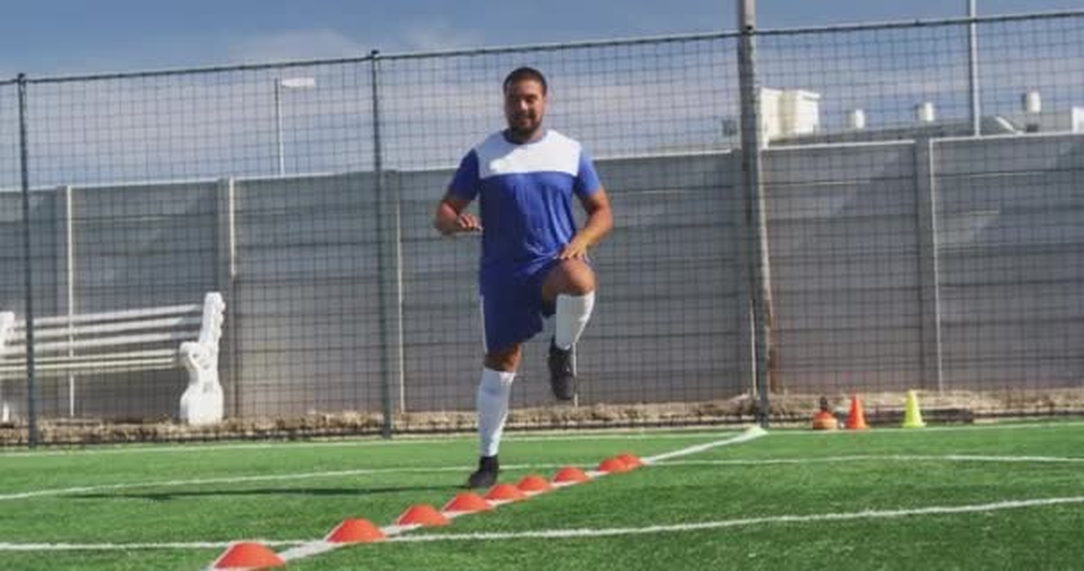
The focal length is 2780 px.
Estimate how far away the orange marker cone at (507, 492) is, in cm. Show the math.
Opposite edges: (484, 495), (525, 495)
True size ~ 15.0 cm
Size in the image = 525 - 484 = 41 px
Depth = focal length * true size / size in the image = 2780 * 15.0 / 41 = 1017.1 cm
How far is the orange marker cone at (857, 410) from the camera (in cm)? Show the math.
Opposite edges: (856, 395), (856, 430)
True size ~ 23.1 cm
Size in the image = 430 - 395 = 35 px
Depth = focal length * true size / size in the image = 2780 * 23.1 / 35 = 1834.8 cm
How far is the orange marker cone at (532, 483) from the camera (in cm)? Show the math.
Opposite edges: (516, 484), (551, 484)
True size ~ 13.0 cm
Size in the image = 551 - 516 = 35 px
Depth = focal length * true size / size in the image = 2780 * 13.0 / 35 = 1032.6 cm
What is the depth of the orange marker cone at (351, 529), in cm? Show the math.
Opposite edges: (325, 538), (384, 534)
True size ~ 16.8 cm
Size in the image = sqrt((384 - 325)**2 + (538 - 534)**2) = 59 px
Depth = focal length * true size / size in the image = 2780 * 16.8 / 59 = 791.6 cm
